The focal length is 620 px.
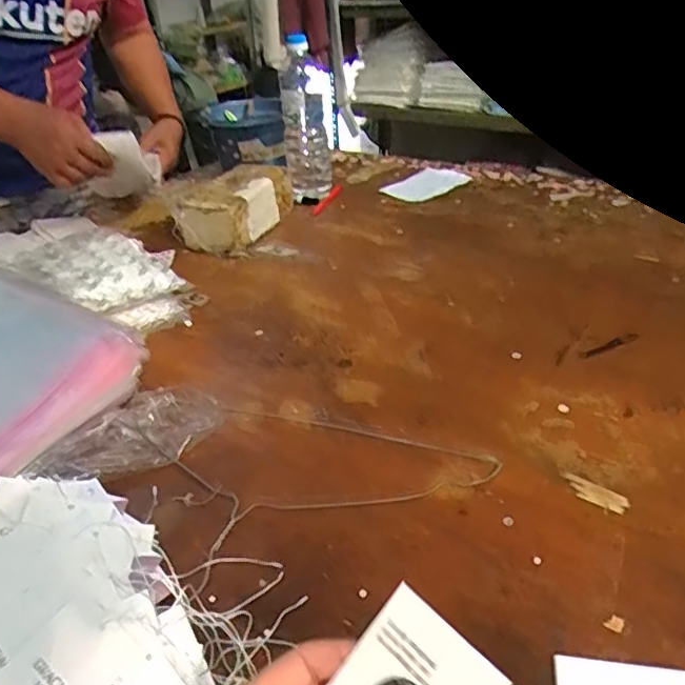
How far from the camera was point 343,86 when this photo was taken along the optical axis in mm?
2343

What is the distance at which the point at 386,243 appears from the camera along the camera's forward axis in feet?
3.107

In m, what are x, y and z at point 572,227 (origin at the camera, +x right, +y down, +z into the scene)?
(0.350, -0.174, 0.938)

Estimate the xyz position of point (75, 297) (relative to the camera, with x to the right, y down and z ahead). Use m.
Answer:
(-0.313, -0.053, 0.725)

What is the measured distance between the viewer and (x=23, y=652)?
36.8 centimetres

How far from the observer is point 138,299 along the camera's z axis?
76.6 centimetres

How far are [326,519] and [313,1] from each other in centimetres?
205.6

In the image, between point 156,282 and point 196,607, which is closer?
point 196,607

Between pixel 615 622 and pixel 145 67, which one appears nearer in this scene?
pixel 615 622

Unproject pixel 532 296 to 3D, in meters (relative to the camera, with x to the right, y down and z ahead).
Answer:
(0.241, -0.059, 0.782)

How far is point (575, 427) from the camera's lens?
1.914ft

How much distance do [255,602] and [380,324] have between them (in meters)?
0.395

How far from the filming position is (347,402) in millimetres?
635

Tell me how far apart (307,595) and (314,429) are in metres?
0.184

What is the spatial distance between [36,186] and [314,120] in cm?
52.6

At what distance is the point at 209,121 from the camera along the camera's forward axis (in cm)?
116.7

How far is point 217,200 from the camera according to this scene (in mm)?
937

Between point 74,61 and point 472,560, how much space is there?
101.9cm

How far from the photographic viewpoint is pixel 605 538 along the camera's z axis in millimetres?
476

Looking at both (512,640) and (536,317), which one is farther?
(536,317)

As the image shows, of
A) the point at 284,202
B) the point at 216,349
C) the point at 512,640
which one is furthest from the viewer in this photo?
the point at 284,202

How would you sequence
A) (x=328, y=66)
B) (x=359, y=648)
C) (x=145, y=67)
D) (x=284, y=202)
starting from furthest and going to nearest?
(x=328, y=66), (x=145, y=67), (x=284, y=202), (x=359, y=648)

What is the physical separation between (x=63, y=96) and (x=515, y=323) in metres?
0.857
